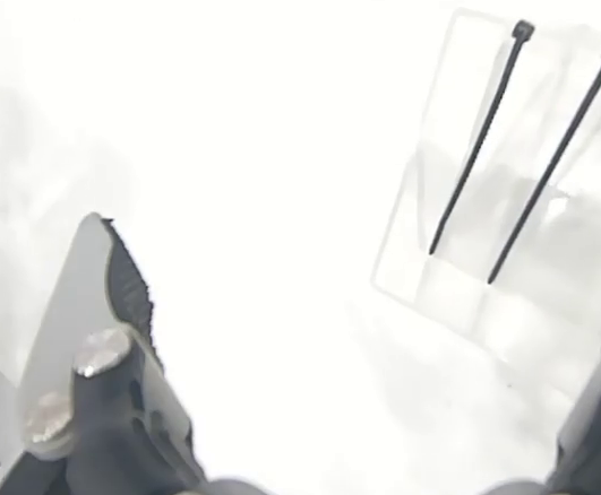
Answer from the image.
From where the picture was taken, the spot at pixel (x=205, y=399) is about 0.317 m away.
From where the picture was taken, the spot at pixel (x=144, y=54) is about 0.281 m away.
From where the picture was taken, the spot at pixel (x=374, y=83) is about 0.199 m away.
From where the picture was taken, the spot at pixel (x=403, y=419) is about 0.232 m away.
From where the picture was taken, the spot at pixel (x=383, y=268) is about 0.219 m away.
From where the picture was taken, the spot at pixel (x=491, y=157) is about 0.176 m away.
